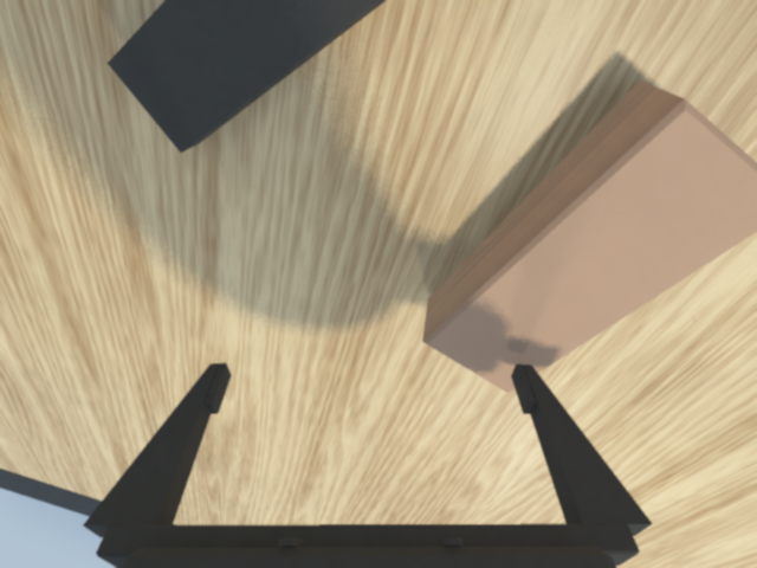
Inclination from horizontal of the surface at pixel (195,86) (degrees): 0
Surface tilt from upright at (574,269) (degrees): 90
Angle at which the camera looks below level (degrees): 53
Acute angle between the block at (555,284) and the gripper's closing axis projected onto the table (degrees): 59
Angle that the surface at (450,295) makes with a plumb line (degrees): 0
